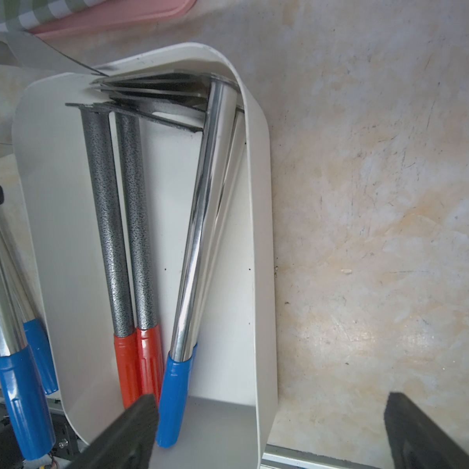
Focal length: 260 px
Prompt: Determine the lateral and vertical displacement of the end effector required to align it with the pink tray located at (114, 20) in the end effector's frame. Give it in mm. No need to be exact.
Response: left 179 mm, up 167 mm

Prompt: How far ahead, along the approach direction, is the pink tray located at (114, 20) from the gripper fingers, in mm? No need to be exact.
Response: approximately 299 mm

